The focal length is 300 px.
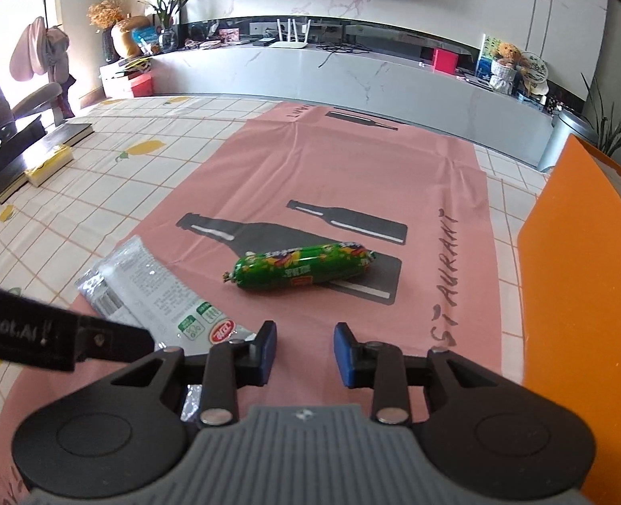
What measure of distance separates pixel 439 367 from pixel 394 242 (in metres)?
0.155

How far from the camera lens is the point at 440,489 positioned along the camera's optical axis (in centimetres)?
3.4

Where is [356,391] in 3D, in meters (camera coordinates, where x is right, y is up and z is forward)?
(0.025, -0.074, 0.148)

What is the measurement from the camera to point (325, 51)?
1.318 meters

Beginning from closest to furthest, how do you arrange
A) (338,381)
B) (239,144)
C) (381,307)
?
(338,381) < (381,307) < (239,144)

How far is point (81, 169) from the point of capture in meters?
0.302

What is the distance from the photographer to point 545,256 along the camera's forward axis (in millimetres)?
173

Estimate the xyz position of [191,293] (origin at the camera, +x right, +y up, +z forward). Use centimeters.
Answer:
(-7.3, -2.5, 17.3)

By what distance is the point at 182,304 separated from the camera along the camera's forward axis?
0.550 ft

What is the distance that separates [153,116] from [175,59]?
1.679 metres

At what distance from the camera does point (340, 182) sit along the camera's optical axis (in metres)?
0.276

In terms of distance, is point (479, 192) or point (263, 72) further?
point (263, 72)

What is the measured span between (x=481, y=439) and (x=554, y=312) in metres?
0.154

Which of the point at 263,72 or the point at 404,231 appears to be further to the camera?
the point at 263,72

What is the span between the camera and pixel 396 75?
1.287 meters

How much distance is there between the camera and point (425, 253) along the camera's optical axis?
0.219m

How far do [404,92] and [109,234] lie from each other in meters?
1.523

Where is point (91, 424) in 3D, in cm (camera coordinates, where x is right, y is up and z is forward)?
(-4.6, -3.6, 4.3)

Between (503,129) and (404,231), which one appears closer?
(404,231)

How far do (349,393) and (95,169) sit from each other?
0.374 metres

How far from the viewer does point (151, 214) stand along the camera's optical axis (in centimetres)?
23.9

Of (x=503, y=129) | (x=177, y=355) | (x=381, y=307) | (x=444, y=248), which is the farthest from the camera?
(x=503, y=129)

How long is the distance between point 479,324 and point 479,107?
1.515 metres
